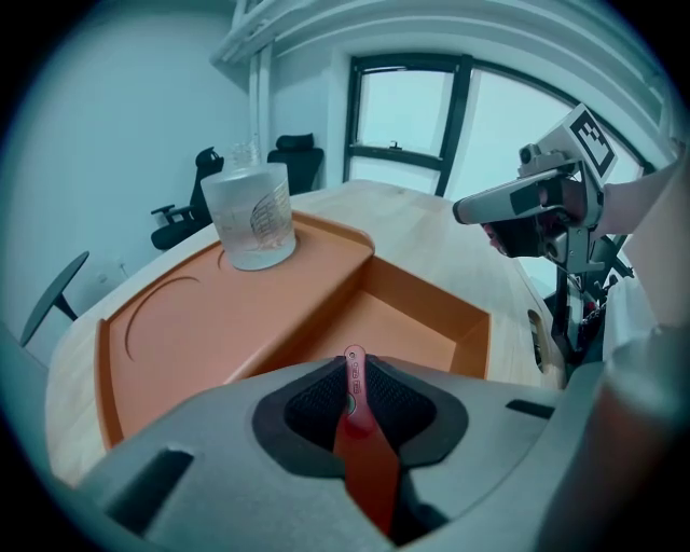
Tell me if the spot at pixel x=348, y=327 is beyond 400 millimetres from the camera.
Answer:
nope
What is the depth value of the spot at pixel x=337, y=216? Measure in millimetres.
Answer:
389 millimetres
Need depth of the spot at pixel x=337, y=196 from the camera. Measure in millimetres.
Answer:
533 millimetres
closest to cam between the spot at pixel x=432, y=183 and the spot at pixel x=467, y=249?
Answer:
the spot at pixel x=467, y=249
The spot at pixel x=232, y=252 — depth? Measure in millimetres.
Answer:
112 millimetres
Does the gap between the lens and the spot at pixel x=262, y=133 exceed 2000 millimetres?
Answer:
nope
